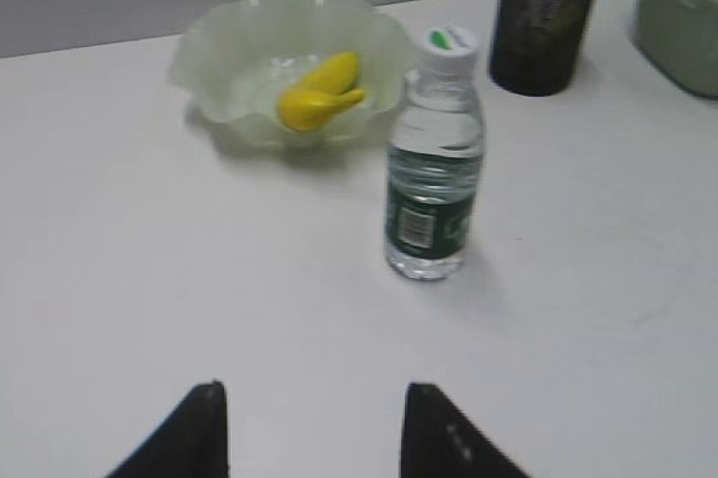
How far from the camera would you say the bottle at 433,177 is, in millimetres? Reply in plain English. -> Somewhere near 385 mm.
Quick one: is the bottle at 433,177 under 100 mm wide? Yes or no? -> yes
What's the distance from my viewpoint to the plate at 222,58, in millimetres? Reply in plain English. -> 610 mm or so.
